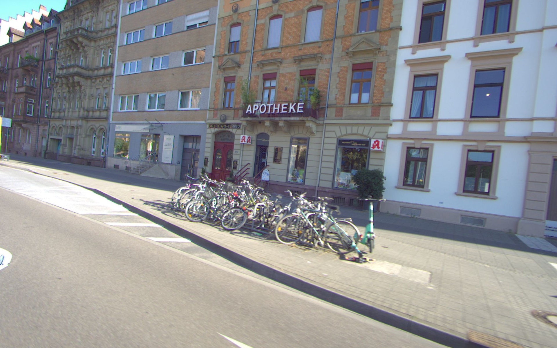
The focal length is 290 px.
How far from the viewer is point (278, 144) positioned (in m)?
18.1

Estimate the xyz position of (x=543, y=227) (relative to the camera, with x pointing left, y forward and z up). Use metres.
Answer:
(-10.45, 11.34, -1.74)

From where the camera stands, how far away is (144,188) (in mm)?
14248

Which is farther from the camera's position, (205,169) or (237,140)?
(205,169)

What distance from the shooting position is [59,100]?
114 ft

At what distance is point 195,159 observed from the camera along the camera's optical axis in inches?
896

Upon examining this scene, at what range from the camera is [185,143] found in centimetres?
2343

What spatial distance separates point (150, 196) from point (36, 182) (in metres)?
5.94

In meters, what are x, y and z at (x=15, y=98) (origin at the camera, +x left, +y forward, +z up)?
(34.77, 37.69, 10.56)

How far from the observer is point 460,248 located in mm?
8208

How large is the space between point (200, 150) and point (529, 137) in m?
19.0

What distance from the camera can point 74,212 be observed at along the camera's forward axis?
24.8ft

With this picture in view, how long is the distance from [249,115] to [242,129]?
5.33 ft

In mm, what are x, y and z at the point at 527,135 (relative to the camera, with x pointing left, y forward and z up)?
(-10262, 11876, 1853)

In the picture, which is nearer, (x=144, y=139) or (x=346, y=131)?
(x=346, y=131)

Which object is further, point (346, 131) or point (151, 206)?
point (346, 131)

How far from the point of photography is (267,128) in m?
18.5

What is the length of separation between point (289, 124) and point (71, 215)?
12605 mm

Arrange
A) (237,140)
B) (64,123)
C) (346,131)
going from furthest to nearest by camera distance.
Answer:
(64,123), (237,140), (346,131)

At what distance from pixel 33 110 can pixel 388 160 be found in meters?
44.5

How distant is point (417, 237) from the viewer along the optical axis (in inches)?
359

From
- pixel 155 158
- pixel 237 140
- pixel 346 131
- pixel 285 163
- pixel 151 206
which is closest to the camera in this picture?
pixel 151 206

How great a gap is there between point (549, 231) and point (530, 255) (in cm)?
529
